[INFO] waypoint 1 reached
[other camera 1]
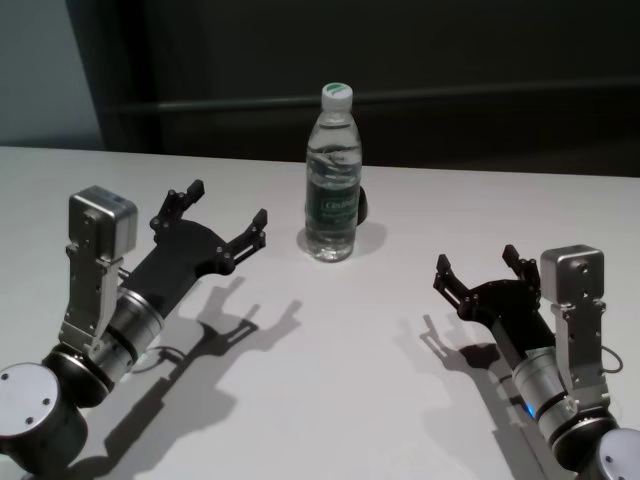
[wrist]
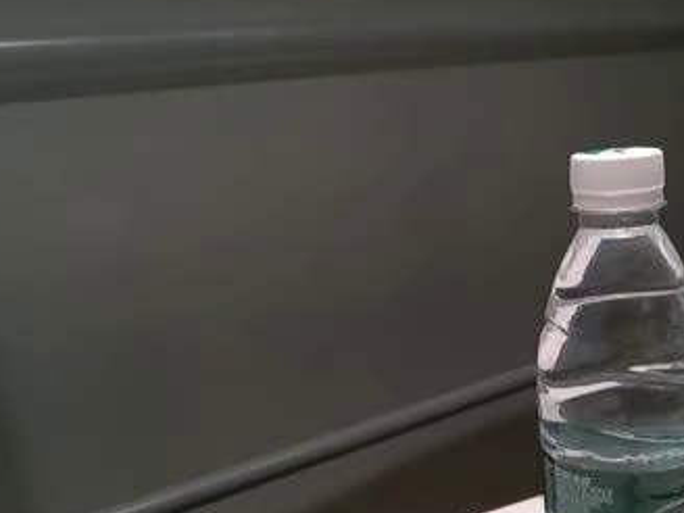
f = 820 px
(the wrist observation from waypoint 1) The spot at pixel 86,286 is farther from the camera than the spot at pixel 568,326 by 21.6 in.
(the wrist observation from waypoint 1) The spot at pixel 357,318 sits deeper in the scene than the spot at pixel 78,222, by 5.5 in.
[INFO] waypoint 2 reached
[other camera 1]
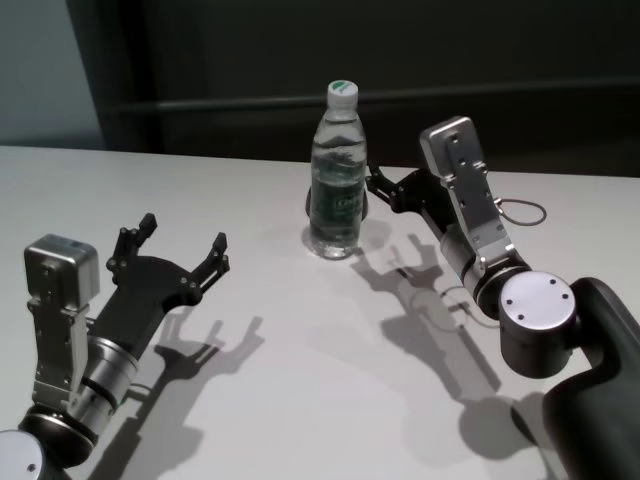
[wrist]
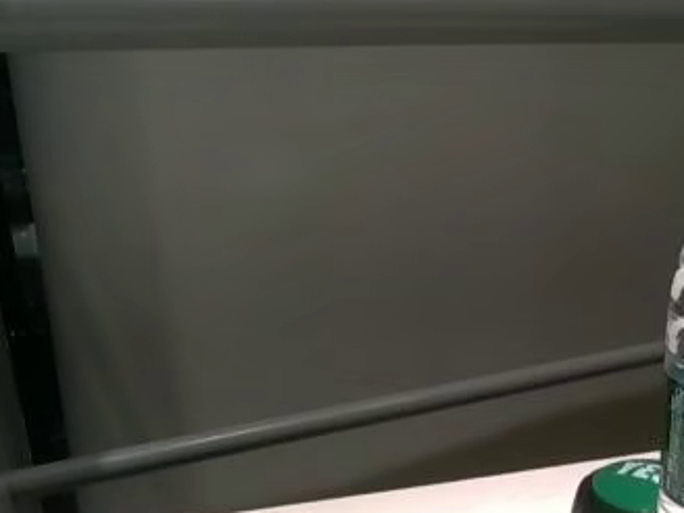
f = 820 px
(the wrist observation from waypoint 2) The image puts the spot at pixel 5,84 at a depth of 32.9 in.
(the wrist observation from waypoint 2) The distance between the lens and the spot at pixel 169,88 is 33.3 in.
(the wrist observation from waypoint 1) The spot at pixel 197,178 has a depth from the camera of 33.9 in.
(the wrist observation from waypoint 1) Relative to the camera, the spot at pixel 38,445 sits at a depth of 32.3 in.
